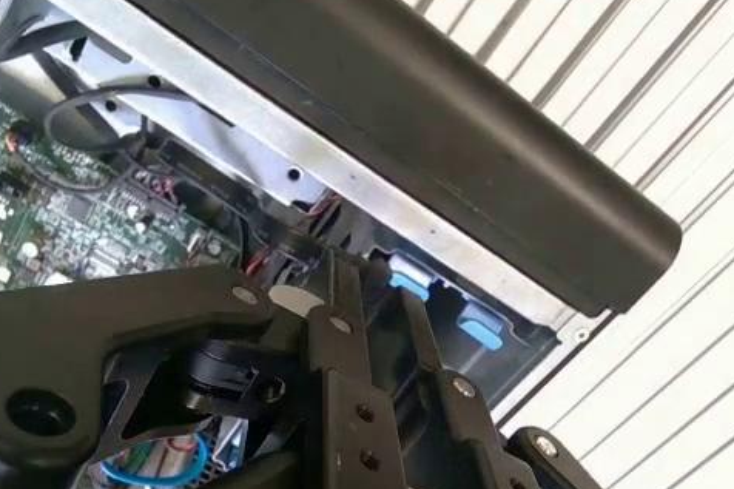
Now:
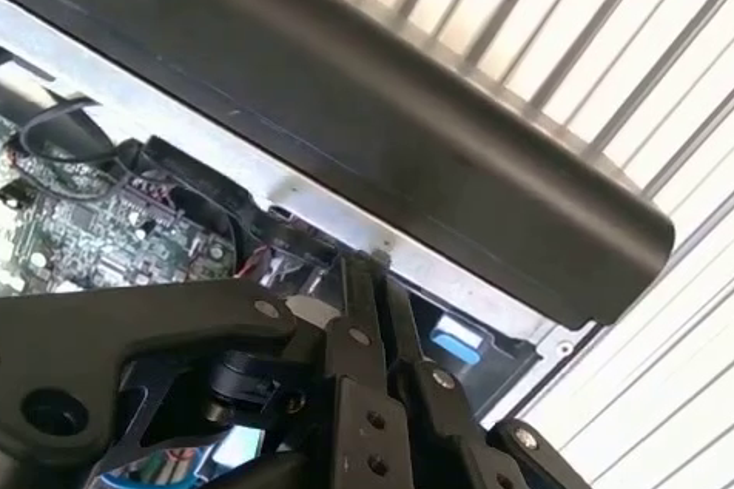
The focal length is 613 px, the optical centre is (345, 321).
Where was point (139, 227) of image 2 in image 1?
[138, 221]
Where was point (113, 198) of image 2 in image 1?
[113, 190]
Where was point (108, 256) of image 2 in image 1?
[102, 249]
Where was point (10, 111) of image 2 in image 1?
[11, 99]
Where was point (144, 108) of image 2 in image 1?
[220, 94]
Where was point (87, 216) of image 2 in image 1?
[83, 208]
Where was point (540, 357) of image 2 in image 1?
[559, 342]
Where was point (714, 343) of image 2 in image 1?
[671, 348]
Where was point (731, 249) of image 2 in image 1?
[689, 262]
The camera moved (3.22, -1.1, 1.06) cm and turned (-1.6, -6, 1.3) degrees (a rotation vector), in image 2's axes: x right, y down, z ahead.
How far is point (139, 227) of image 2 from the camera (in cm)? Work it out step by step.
In image 1: (138, 221)
Lens distortion: small
With the camera's turn undone = (138, 221) rotated by (1.6, 6, -1.3) degrees = (204, 210)
Disparity in x = 204 - 139 = 65 px
Pixels from centre = 204 - 345 = -141 px
Depth = (focal length * move right - pixels from centre * move ahead) / disparity = (613 * 3.22 - (-141) * 1.06) / 65 = (1973.86 - (-149.46)) / 65 = 2123.32 / 65 = 32.7 cm
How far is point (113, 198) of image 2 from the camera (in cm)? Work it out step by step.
In image 1: (113, 190)
Lens distortion: small
With the camera's turn undone = (113, 190) rotated by (1.6, 6, -1.3) degrees = (180, 181)
Disparity in x = 180 - 113 = 67 px
Pixels from centre = 180 - 345 = -165 px
Depth = (focal length * move right - pixels from centre * move ahead) / disparity = (613 * 3.22 - (-165) * 1.06) / 67 = (1973.86 - (-174.9)) / 67 = 2148.76 / 67 = 32.1 cm
